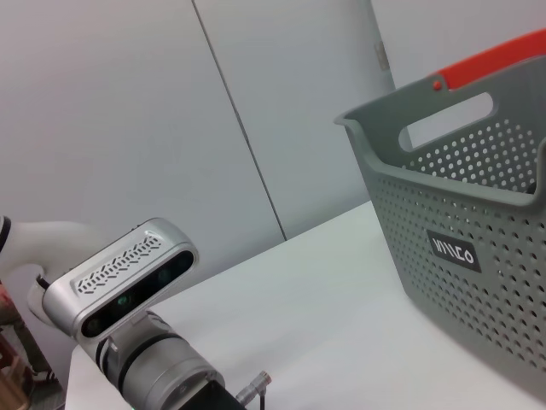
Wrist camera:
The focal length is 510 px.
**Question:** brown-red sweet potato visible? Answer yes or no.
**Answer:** no

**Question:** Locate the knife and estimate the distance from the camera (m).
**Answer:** not in this picture

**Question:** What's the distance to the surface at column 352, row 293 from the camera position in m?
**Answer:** approximately 0.592 m

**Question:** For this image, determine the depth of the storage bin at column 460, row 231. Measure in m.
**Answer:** approximately 0.340 m

